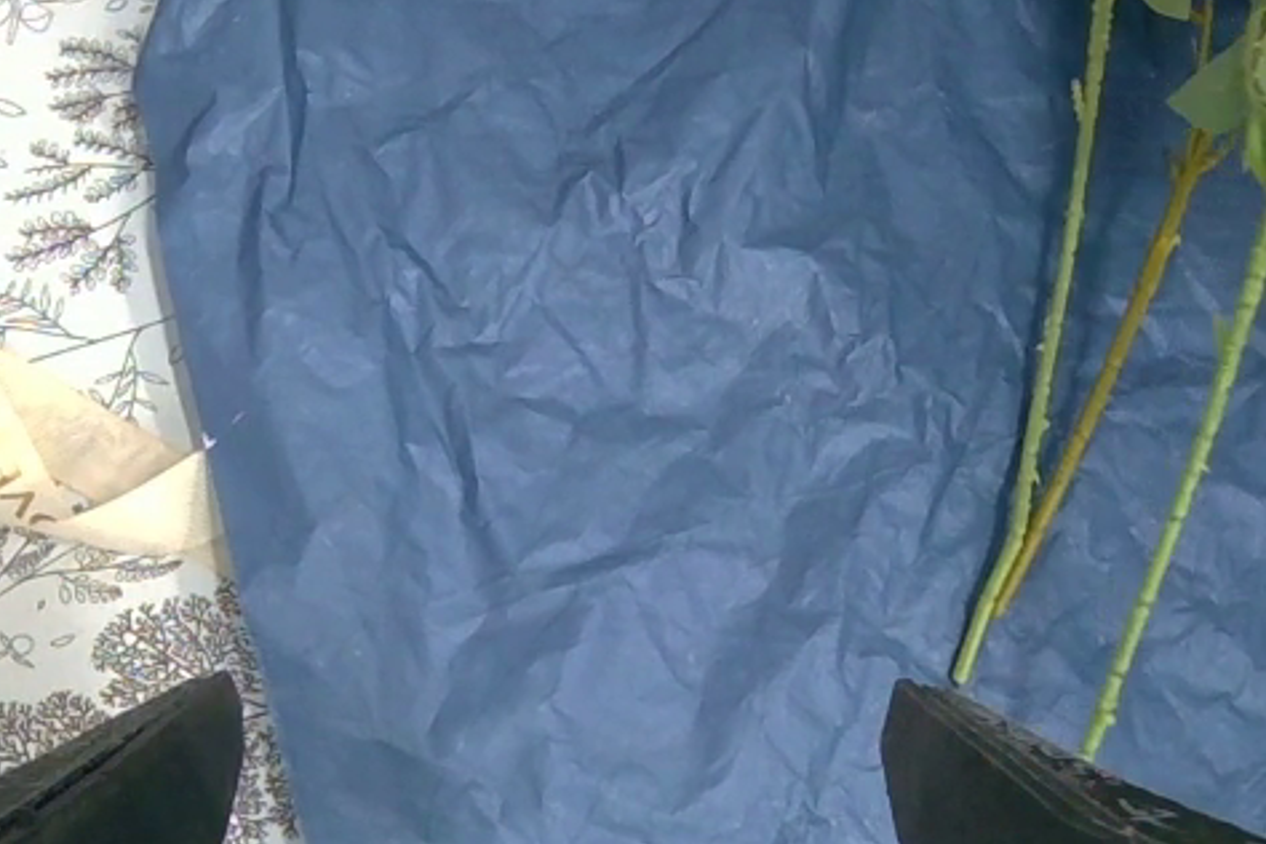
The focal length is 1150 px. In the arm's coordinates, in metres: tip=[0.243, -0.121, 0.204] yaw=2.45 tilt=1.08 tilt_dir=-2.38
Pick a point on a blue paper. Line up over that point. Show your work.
Blue paper: pixel (615, 169)
Where the gripper would land: (428, 759)
Offset right in the image ≈ 0.053 m
Offset up in the image ≈ 0.185 m
Image right, in the arm's axes = (cos(yaw), sin(yaw)) = (cos(2.45), sin(2.45)) = (-0.770, 0.638)
Image up, in the arm's axes = (-sin(yaw), cos(yaw)) = (-0.638, -0.770)
Move = offset right × image right + offset up × image up = 0.053 × (-0.770, 0.638) + 0.185 × (-0.638, -0.770) = (-0.159, -0.109) m
New position = tip + move = (0.243, -0.121) + (-0.159, -0.109) = (0.084, -0.230) m
Distance to move = √((-0.159)² + (-0.109)²) = 0.193 m
Lined up before the move (within 0.02 m)? 0.193 ≥ 0.02, so no
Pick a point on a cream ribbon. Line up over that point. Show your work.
Cream ribbon: pixel (49, 463)
Where the gripper would land: (428, 759)
Offset right in the image ≈ -0.106 m
Offset up in the image ≈ 0.078 m
Image right, in the arm's axes = (cos(yaw), sin(yaw)) = (cos(2.45), sin(2.45)) = (-0.770, 0.638)
Image up, in the arm's axes = (-sin(yaw), cos(yaw)) = (-0.638, -0.770)
Move = offset right × image right + offset up × image up = -0.106 × (-0.770, 0.638) + 0.078 × (-0.638, -0.770) = (0.032, -0.128) m
New position = tip + move = (0.243, -0.121) + (0.032, -0.128) = (0.275, -0.249) m
Distance to move = √(0.032² + (-0.128)²) = 0.132 m
Lined up before the move (within 0.02 m)? 0.132 ≥ 0.02, so no
